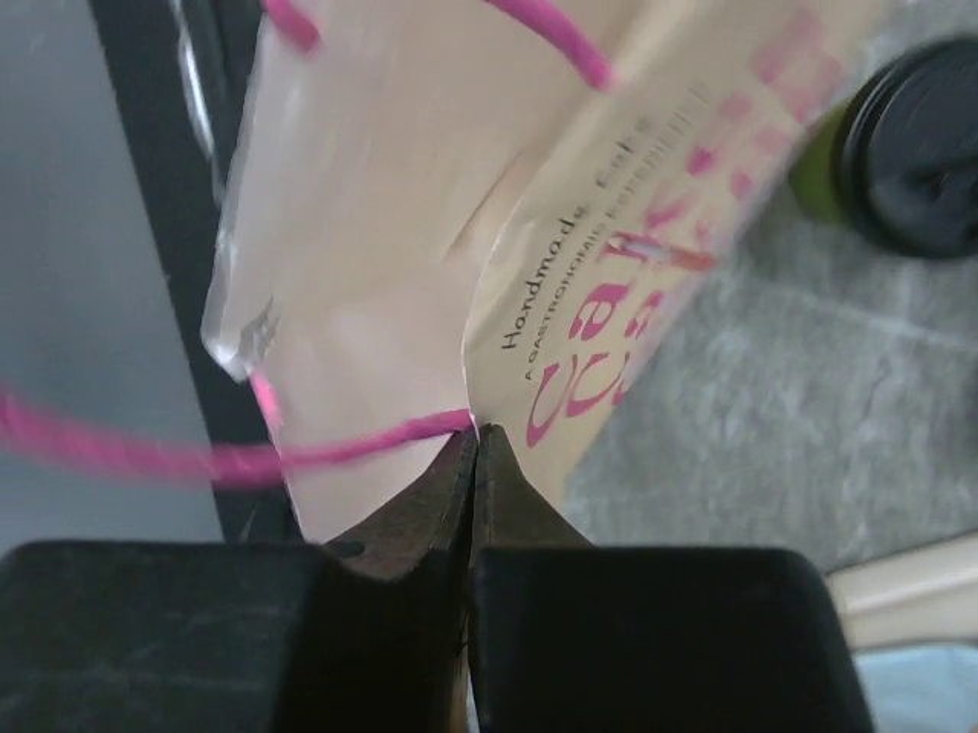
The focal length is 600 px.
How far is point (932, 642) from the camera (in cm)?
38.0
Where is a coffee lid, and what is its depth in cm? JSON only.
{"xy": [908, 148], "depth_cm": 23.7}
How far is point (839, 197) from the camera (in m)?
0.26
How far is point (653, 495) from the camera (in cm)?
41.0
